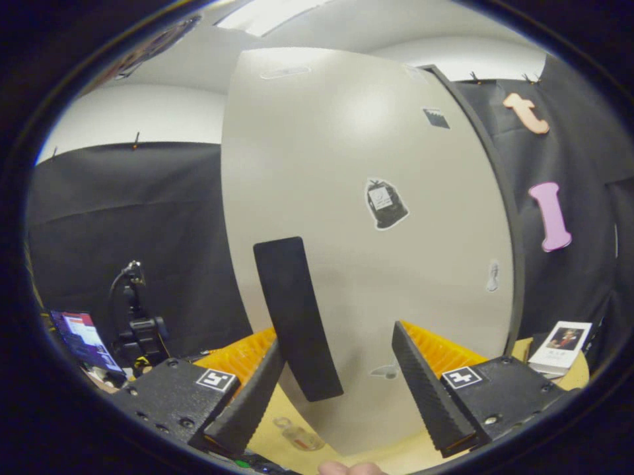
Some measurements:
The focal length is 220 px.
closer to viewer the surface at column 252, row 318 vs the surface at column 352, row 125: surface at column 252, row 318
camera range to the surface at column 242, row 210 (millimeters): 153
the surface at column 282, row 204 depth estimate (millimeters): 158
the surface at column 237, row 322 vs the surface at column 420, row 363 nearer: surface at column 420, row 363
